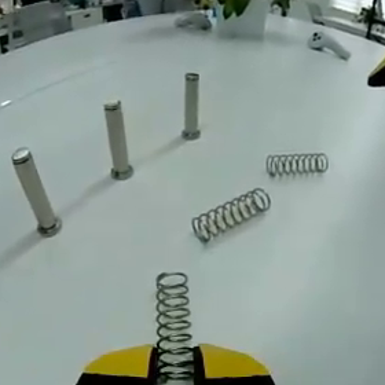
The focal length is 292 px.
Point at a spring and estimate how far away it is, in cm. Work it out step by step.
Location: (176, 311)
Edge pixels: (157, 329), (190, 326)
Span in the image = sqrt((190 - 157)**2 + (329 - 326)**2) = 33 px
Actual span ~ 1.6 cm
Distance = focal length * actual span / span in the image = 292 * 1.6 / 33 = 14.2 cm
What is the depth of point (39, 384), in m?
0.106
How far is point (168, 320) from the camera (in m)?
0.134
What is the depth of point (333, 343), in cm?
12.0
